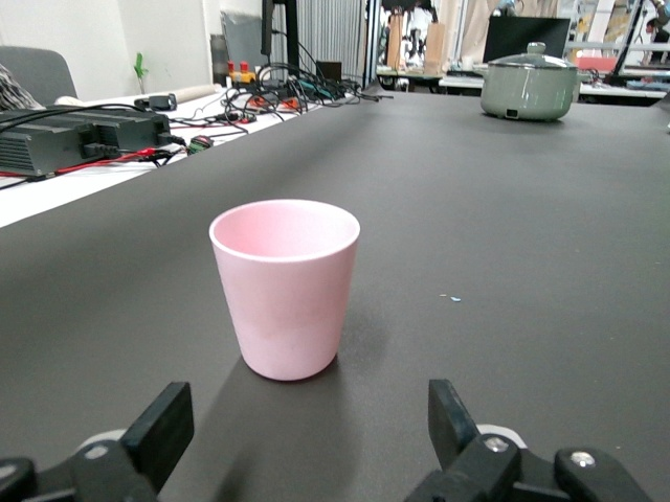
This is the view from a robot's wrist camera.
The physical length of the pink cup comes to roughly 100 millimeters.
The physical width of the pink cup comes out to 66 millimeters.
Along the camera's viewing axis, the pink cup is 196 millimeters out.
